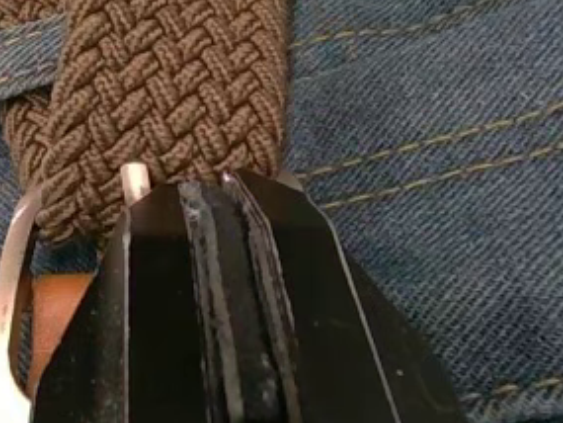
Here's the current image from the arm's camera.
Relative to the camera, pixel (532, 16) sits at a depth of 120 millimeters.
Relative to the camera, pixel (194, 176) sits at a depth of 100 millimeters.
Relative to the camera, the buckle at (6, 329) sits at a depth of 91 millimeters.
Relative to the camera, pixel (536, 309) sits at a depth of 96 millimeters.
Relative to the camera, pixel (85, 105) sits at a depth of 102 millimeters.
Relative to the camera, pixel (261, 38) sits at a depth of 105 millimeters.
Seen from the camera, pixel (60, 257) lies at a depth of 104 millimeters.
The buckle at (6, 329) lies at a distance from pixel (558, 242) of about 66 millimeters.
